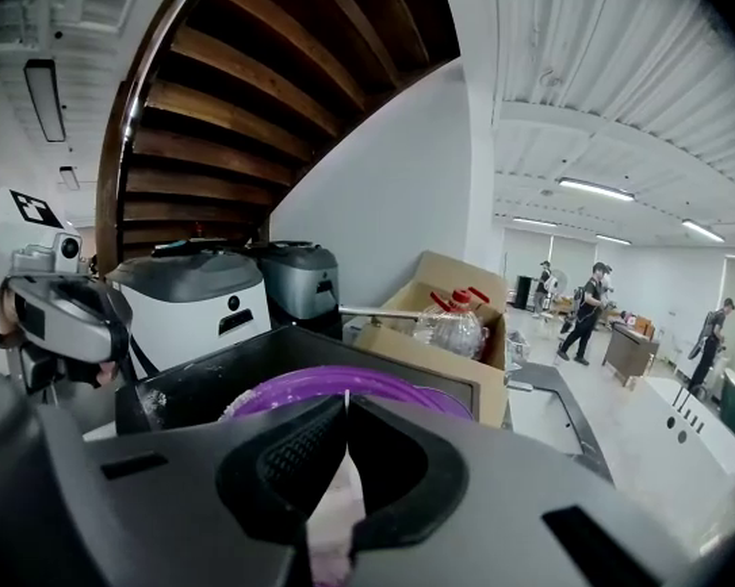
Tell me which of the tub at (376, 384) and the plastic bottle at (458, 323) sits nearer to the lens.
tub
Given the surface at (474, 233) and the surface at (477, 356), return the one farther from the camera.
surface at (474, 233)
What depth would a depth sensor at the camera report for the surface at (257, 322)? Give it in m.
0.750
So which is further, the surface at (329, 279) or the surface at (302, 290)?
surface at (329, 279)
0.08 meters — is the surface at (410, 398) closer than that to the camera? Write 1 for yes and 0 for no.
0
So how far away from us is the surface at (306, 265) in this picture? Give it in m.
1.132
